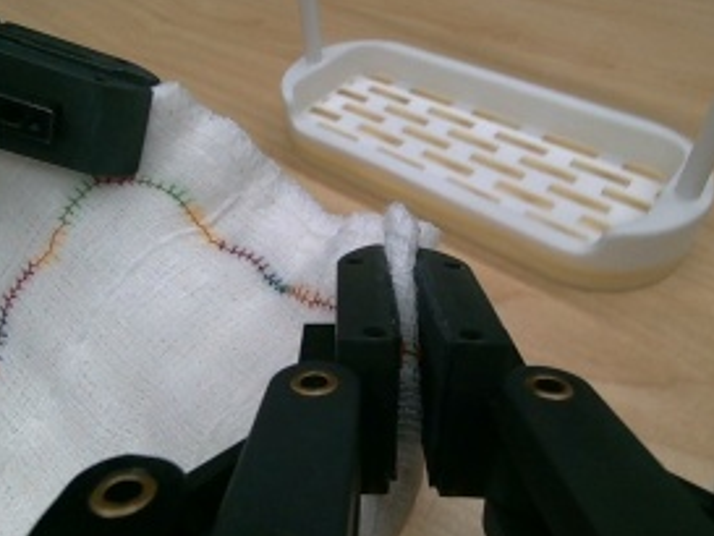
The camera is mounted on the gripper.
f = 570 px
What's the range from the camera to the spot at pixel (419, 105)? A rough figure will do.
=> 24 centimeters
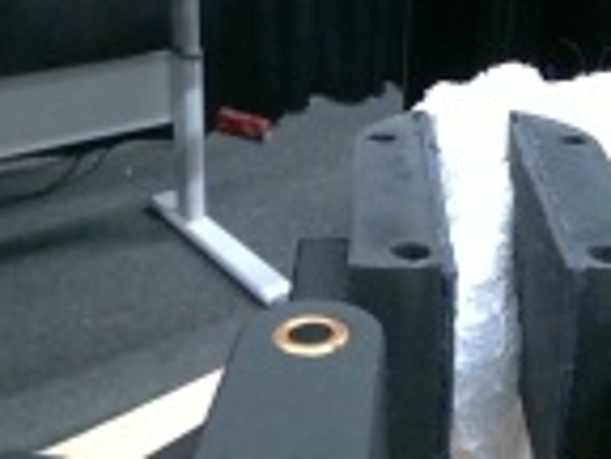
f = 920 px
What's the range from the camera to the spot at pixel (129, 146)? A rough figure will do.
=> 232 centimeters
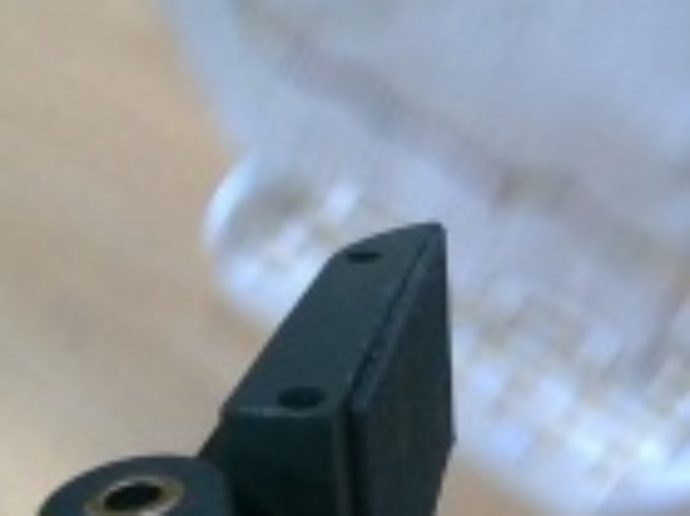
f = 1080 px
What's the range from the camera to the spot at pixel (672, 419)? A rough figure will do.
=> 26 centimeters
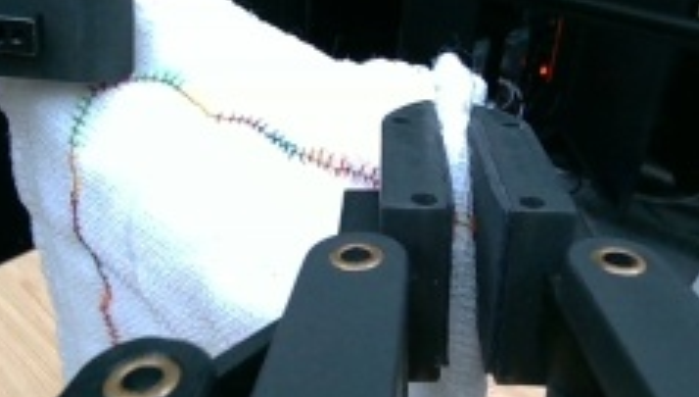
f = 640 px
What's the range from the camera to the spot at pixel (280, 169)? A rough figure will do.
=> 13 centimeters
